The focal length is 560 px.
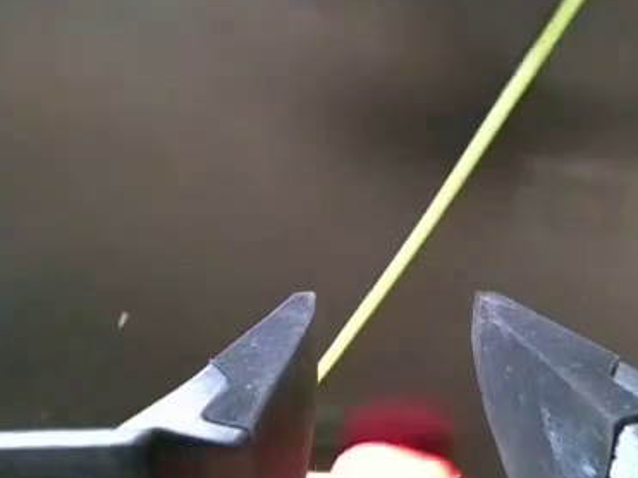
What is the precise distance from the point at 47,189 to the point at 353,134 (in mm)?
124

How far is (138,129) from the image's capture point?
205mm

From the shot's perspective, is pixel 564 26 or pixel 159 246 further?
pixel 159 246

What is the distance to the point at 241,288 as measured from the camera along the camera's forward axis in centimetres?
21.7

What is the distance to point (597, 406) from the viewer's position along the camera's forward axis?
6.3 cm

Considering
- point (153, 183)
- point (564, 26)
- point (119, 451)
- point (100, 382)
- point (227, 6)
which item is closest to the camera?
point (119, 451)

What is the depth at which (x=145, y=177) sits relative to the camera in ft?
0.693

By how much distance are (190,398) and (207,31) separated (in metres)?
0.151

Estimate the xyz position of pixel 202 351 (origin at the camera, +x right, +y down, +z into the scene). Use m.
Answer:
(-0.047, 0.046, 0.232)

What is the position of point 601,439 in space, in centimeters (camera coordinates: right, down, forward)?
(3.2, 2.3, 6.2)

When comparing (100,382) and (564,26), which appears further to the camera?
(100,382)

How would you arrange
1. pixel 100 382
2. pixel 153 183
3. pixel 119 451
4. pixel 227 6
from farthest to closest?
pixel 100 382 > pixel 153 183 > pixel 227 6 > pixel 119 451

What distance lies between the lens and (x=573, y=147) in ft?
0.558

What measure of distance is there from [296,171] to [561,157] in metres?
0.088

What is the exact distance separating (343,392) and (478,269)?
74 mm

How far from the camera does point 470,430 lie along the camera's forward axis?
214mm

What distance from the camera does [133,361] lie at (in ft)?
0.796

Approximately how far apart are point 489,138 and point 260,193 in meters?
0.082

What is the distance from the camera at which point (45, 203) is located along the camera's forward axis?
22.6 centimetres

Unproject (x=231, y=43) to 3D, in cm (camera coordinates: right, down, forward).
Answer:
(-2.9, -6.5, 18.6)

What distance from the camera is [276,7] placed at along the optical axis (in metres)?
0.178

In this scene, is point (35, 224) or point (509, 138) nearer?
point (509, 138)

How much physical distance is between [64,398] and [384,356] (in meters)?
0.149
